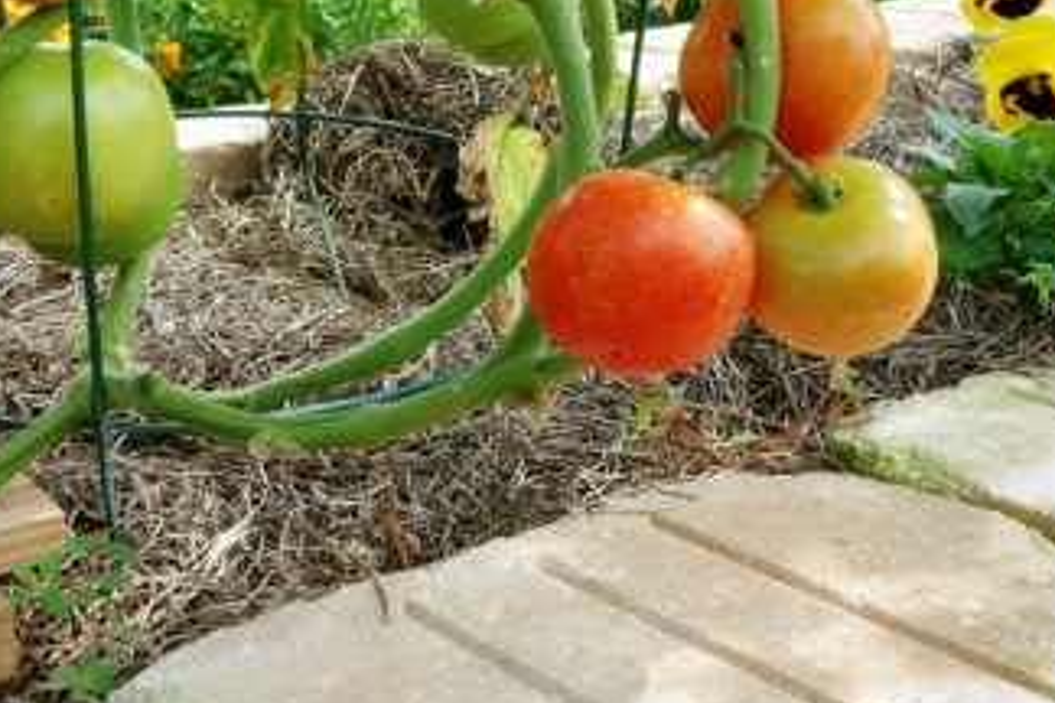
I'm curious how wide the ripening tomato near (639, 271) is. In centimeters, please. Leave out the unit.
6.4
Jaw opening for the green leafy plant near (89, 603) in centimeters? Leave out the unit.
3.6
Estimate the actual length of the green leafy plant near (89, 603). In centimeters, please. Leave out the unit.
5.7
